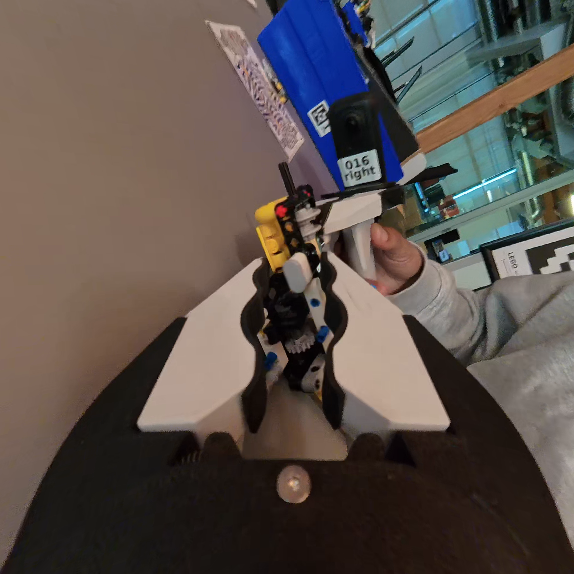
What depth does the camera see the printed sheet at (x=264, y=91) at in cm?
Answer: 34.4 cm
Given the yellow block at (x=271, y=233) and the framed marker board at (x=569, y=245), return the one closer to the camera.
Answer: The yellow block
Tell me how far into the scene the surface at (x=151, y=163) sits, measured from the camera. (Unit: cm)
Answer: 15.5 cm
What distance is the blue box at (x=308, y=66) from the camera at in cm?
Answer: 40.0 cm
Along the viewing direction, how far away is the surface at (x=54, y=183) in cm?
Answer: 11.2 cm
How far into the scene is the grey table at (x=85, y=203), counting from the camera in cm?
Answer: 11.9 cm
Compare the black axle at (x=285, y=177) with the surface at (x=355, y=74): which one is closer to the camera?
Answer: The black axle at (x=285, y=177)
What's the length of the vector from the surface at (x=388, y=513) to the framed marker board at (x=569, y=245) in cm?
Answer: 91.7 cm
